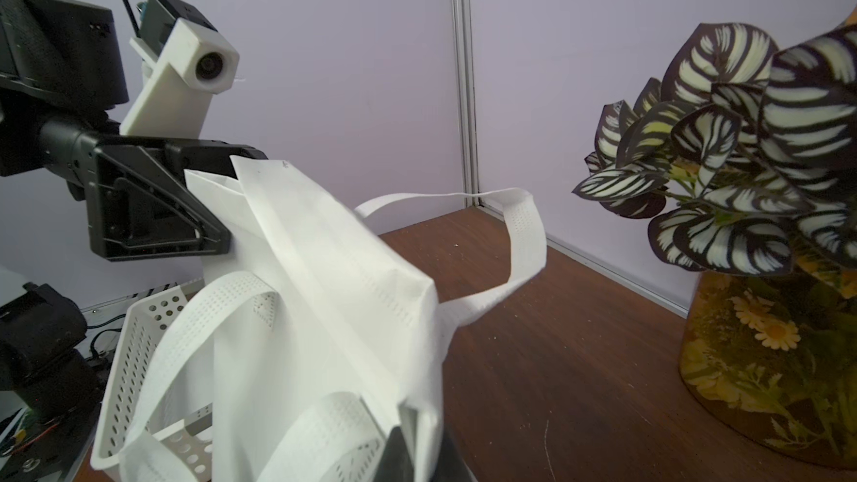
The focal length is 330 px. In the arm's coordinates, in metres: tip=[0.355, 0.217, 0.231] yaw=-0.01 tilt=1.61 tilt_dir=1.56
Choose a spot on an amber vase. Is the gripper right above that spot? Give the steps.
Amber vase: at (767, 360)
Going straight down, the gripper lands at: (409, 445)
Error right in the picture ≈ 0.261 m
Error up in the picture ≈ 0.138 m
Picture right, in the arm's axes = (cos(yaw), sin(yaw)) = (cos(-0.01), sin(-0.01)) = (1.000, -0.010)
Picture up, in the arm's axes = (-sin(yaw), cos(yaw)) = (0.010, 1.000)
Move = error right × picture right + error up × picture up = 0.261 × (1.000, -0.010) + 0.138 × (0.010, 1.000) = (0.262, 0.135) m
Goal = tip + move = (0.355, 0.217) + (0.262, 0.135) = (0.617, 0.352) m
Length of the move = √(0.262² + 0.135²) = 0.295 m
Lined up (within 0.02 m)? 0.295 ≥ 0.02, so no
